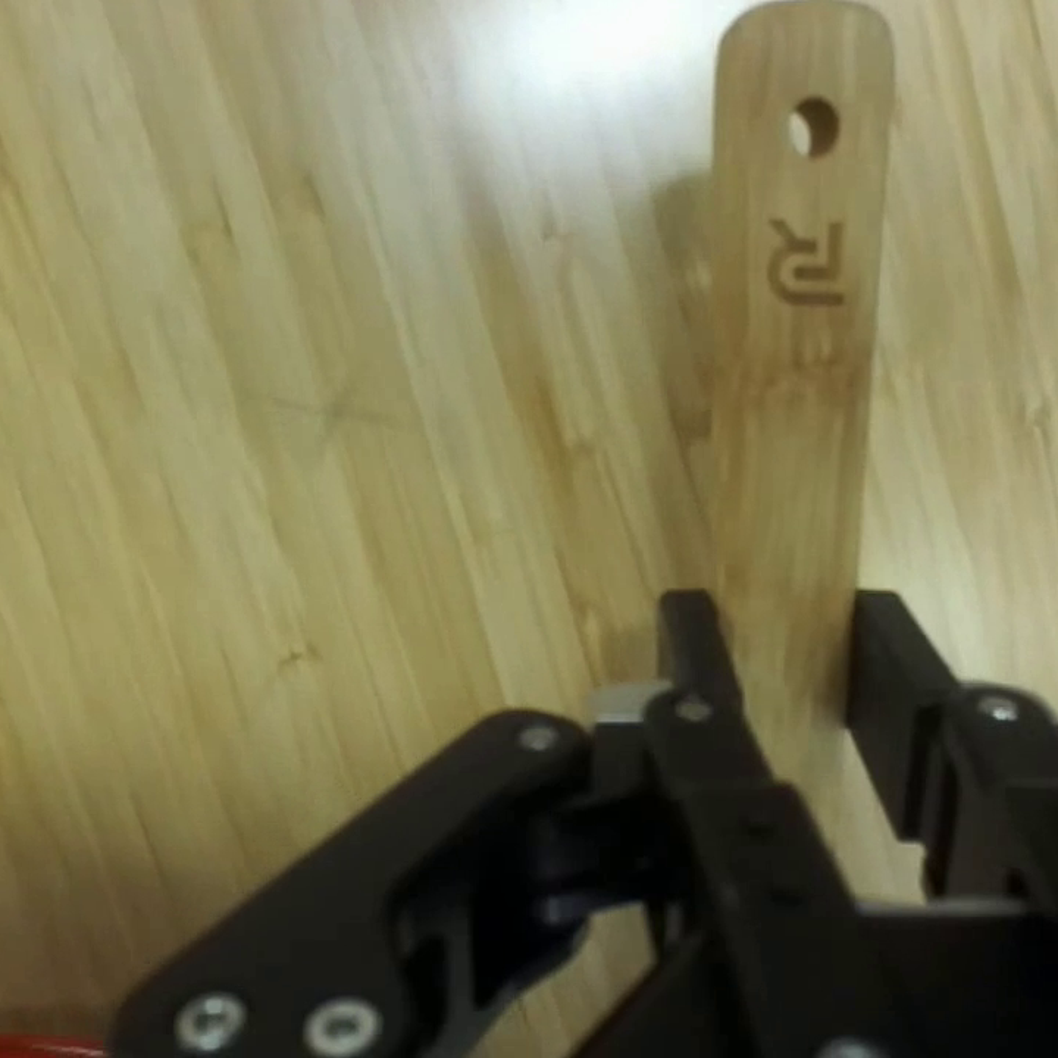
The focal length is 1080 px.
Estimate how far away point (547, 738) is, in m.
0.119
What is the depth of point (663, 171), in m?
0.194
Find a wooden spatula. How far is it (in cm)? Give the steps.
Pixel: (801, 324)
Edges: (715, 386), (869, 394)
Span in the image = sqrt((869 - 715)**2 + (394 - 386)**2) = 154 px
True span ~ 2.1 cm
Distance from the camera = focal length * true span / span in the image = 1080 * 2.1 / 154 = 14.7 cm
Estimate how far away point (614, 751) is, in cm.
12.7
